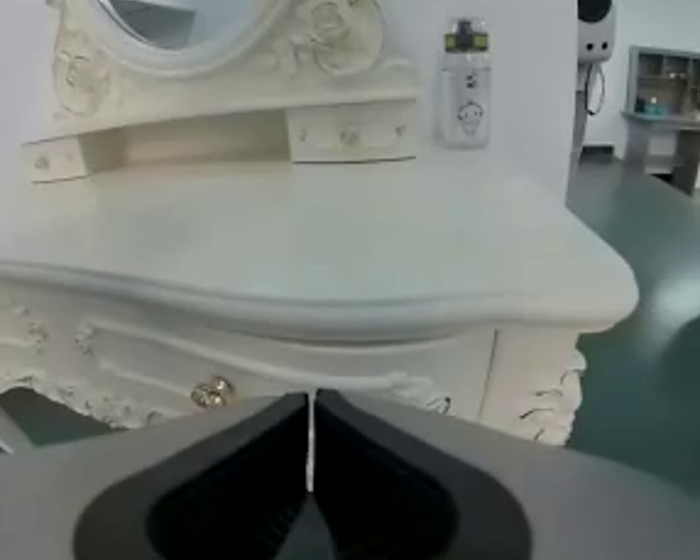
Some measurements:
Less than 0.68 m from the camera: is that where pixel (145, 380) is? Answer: yes
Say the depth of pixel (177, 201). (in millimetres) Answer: Estimated at 392 mm.
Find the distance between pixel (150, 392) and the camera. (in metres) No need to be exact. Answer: Approximately 0.33 m.
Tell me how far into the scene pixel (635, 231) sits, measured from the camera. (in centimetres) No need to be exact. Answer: 181 cm or so.
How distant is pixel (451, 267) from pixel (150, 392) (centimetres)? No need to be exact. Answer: I'd say 30 cm.
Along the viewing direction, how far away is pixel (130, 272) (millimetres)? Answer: I'd estimate 254 mm.
